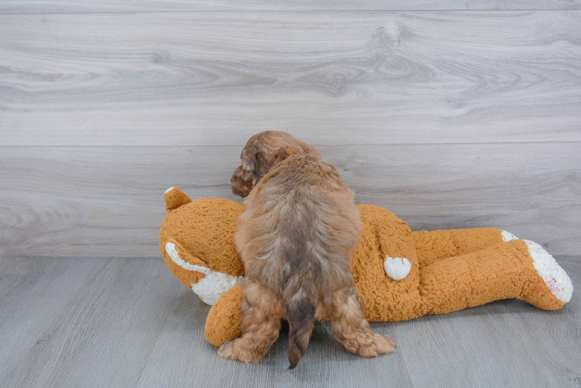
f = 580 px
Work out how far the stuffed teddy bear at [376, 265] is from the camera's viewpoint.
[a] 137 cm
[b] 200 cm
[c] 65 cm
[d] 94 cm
[d]
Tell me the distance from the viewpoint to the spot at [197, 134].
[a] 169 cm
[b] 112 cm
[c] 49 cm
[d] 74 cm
[b]
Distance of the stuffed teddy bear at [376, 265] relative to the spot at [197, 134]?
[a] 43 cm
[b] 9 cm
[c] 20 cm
[a]
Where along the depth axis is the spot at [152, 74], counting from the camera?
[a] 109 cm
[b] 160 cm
[a]
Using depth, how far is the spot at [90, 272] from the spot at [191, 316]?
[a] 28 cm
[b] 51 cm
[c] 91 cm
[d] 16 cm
[a]
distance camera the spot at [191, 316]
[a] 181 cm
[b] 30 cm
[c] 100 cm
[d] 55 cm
[c]
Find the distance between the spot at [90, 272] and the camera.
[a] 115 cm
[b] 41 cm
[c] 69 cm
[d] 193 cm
[a]
